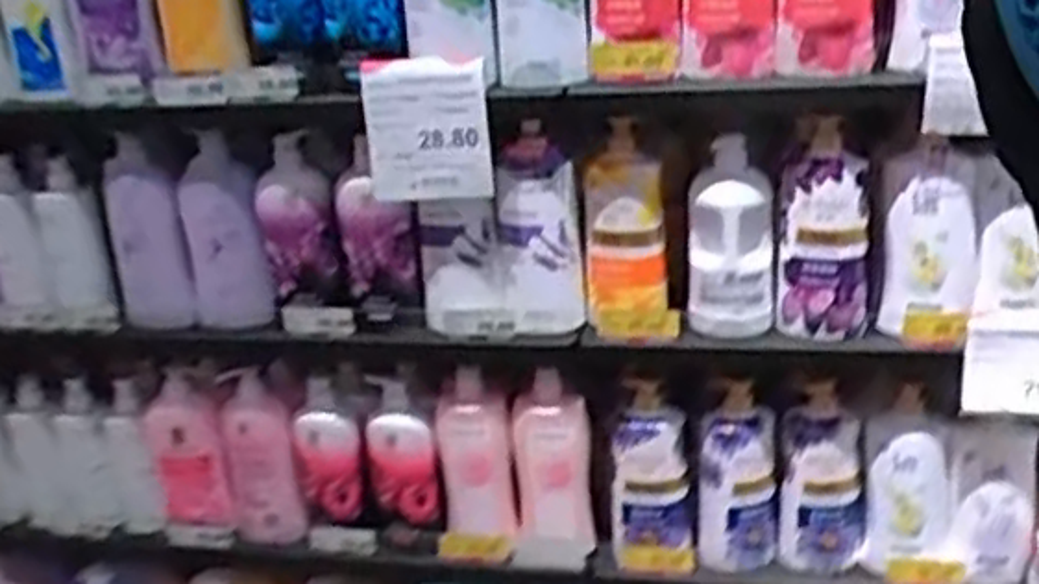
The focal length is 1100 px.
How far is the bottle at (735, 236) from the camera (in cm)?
128.2
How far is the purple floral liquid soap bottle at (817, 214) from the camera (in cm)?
126.7
